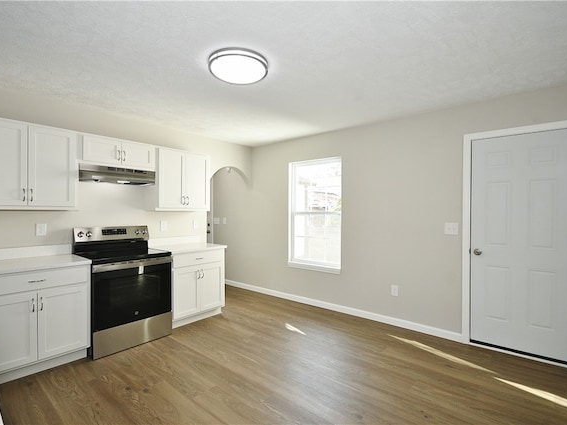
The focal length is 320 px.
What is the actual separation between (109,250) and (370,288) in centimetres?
314

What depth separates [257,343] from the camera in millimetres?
3353

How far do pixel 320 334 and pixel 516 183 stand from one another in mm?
2536

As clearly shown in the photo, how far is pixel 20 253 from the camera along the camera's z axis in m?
3.12

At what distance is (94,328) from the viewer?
9.94 feet

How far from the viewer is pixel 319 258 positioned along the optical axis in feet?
15.6

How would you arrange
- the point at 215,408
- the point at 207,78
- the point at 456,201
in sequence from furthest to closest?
1. the point at 456,201
2. the point at 207,78
3. the point at 215,408

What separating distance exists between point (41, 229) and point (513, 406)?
172 inches

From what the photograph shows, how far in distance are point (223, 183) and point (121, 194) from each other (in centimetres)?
242

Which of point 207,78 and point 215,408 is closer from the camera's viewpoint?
point 215,408

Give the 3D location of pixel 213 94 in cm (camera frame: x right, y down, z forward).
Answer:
(-67, -113, 307)

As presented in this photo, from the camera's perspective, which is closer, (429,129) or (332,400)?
(332,400)

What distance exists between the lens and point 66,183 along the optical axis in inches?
125

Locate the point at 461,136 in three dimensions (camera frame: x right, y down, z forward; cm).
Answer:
(190, -81, 334)

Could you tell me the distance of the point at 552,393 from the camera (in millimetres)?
2395

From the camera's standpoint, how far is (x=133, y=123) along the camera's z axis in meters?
3.96

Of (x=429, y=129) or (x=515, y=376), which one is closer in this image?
(x=515, y=376)

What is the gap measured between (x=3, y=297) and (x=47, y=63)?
6.10ft

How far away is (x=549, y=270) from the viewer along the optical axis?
2.87 metres

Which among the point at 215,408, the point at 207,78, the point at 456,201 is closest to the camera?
the point at 215,408

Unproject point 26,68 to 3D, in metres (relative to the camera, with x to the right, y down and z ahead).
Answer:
(-2.05, -1.15, 2.60)

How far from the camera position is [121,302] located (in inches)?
127

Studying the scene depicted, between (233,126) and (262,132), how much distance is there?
467mm
